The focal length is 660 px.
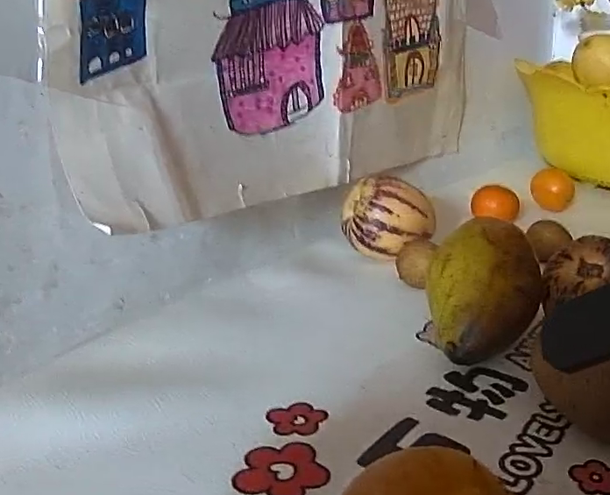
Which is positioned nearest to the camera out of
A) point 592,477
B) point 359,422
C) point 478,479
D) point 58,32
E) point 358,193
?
point 478,479

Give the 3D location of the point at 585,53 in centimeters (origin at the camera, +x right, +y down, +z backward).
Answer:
(21.5, -16.5, -47.2)

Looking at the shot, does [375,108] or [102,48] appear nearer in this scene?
[102,48]

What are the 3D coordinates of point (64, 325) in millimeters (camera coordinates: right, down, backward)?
(-112, 32, -285)

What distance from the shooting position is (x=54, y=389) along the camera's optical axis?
25.1cm

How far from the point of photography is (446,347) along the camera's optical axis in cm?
26.0

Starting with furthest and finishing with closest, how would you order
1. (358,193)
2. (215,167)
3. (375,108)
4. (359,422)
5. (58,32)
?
(375,108), (358,193), (215,167), (58,32), (359,422)

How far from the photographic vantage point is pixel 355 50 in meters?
0.393

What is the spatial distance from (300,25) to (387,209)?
119mm

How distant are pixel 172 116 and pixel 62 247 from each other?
8.0 cm

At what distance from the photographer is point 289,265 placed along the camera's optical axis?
0.371m

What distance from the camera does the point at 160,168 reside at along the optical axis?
292mm

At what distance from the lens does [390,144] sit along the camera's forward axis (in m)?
0.450

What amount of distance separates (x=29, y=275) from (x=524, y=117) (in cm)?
52.2

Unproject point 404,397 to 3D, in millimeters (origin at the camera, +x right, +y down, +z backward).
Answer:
(38, 58, -244)

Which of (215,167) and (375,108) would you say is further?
(375,108)

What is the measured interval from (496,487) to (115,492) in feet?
0.410

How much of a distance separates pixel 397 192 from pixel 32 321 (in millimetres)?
203

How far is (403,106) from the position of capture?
0.452 metres

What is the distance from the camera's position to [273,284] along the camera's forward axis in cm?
34.5

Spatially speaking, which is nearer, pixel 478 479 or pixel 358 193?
pixel 478 479

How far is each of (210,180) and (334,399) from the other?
13.3 cm

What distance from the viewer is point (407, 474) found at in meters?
0.134
